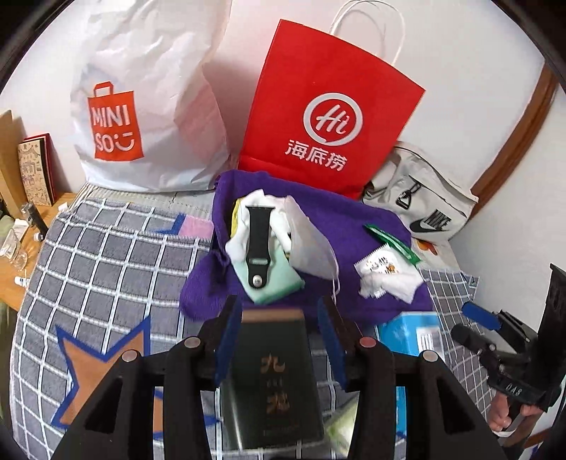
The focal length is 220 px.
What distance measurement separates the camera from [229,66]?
0.871ft

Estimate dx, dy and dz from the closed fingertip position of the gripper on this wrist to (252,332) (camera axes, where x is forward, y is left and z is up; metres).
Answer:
(0.035, 0.022, -0.035)

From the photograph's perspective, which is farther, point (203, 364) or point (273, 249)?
point (273, 249)

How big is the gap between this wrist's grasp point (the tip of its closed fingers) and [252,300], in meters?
0.11

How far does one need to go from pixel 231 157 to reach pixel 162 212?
0.15 m

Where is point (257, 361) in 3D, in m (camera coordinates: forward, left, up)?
(0.152, 0.017, -0.089)

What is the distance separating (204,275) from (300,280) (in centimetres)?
11.4

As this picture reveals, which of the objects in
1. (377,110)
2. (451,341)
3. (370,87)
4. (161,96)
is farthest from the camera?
(451,341)

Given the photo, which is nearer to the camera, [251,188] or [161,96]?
[161,96]

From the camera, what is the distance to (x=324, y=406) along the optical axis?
19.1 centimetres

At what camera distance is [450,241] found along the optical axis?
0.62 m

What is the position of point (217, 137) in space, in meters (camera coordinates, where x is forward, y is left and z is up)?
(0.267, 0.087, 0.150)

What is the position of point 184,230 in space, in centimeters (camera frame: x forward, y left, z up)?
(26.7, 12.5, 2.1)

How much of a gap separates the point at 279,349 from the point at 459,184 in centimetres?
53.4

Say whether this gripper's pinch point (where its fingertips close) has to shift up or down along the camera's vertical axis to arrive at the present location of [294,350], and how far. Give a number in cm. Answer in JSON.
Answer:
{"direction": "down", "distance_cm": 5.2}

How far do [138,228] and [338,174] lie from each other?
0.31m

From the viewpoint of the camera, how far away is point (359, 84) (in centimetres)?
21.4

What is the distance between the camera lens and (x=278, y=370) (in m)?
0.15

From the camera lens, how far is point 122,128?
163 millimetres

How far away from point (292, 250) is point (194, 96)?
0.650ft

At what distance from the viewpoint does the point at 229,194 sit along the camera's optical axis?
11.27 inches

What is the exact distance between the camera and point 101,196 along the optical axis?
0.788 feet

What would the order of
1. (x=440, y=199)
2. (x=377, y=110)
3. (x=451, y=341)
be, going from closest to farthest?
(x=377, y=110)
(x=451, y=341)
(x=440, y=199)

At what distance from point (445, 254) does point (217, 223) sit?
0.58 meters

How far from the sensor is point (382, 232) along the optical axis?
0.35m

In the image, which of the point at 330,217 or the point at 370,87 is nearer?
the point at 370,87

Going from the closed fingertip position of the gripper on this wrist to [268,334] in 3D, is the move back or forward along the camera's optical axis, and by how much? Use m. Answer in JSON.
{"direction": "forward", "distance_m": 0.038}
